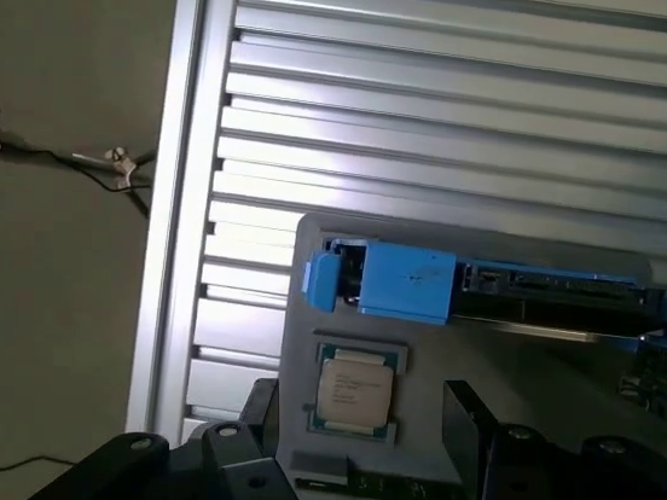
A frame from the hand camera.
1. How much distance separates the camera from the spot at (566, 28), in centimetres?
About 28.6 cm.
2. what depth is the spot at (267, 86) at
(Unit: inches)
Roughly 11.4 in.
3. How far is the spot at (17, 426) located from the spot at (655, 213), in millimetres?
1380 mm or so.
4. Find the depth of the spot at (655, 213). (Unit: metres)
That's 0.292 m.
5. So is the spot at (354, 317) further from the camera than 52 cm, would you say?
Nope.
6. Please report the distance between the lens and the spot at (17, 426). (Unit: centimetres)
Roughly 114.5 cm from the viewpoint.
